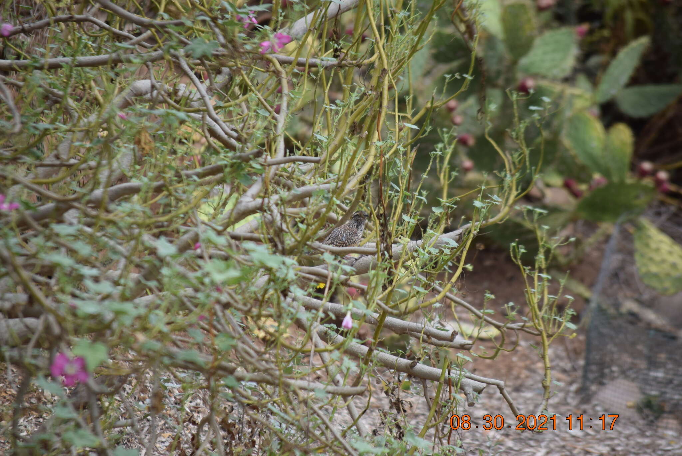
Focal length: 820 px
Q: Tell me how far into the scene the bird perched on branch sits, measured from the camera. I need it in metres.
A: 1.85
